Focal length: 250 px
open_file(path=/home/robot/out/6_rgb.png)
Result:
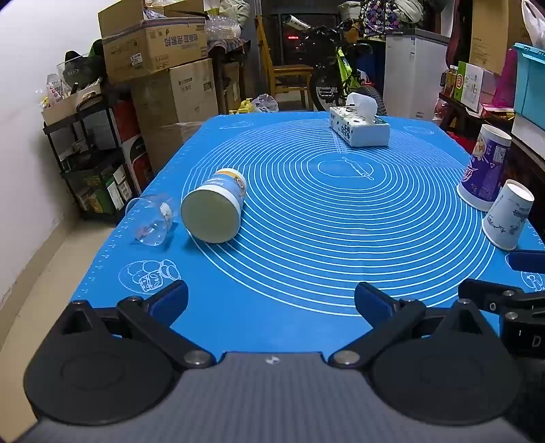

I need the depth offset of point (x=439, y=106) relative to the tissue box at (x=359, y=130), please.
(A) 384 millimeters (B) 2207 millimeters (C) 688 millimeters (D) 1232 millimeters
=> C
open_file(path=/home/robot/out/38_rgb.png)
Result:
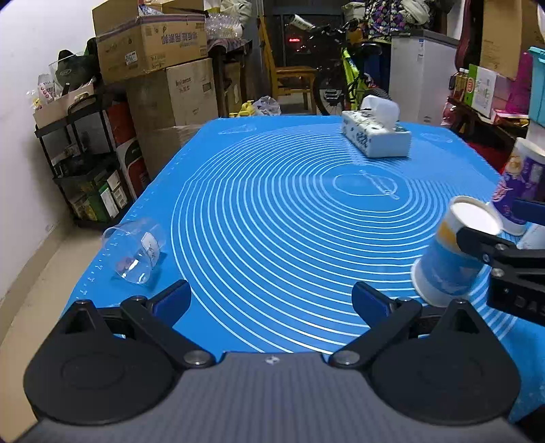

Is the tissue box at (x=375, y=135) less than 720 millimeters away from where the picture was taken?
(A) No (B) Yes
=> B
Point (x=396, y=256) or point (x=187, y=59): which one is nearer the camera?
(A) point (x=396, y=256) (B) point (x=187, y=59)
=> A
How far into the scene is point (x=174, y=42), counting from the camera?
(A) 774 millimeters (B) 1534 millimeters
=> A
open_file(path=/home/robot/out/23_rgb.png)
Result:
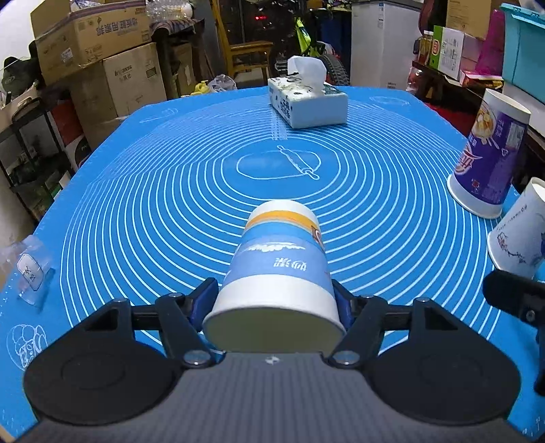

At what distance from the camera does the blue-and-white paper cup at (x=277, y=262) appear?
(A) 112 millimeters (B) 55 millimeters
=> A
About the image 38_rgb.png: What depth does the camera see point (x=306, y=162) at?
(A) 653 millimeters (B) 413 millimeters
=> B
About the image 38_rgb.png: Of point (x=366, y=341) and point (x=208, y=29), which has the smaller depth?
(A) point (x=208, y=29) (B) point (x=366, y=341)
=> B
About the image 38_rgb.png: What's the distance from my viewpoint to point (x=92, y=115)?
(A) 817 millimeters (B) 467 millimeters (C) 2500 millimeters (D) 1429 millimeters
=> A
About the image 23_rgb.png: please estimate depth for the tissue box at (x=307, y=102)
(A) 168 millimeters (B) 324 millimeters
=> B
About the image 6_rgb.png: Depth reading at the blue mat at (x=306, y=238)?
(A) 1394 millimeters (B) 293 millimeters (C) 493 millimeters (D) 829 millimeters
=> B
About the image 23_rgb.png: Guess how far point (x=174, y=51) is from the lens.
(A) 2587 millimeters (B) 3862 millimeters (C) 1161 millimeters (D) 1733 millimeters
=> C
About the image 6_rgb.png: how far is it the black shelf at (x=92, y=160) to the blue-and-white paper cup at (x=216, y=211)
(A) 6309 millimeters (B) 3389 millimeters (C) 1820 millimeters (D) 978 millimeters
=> D
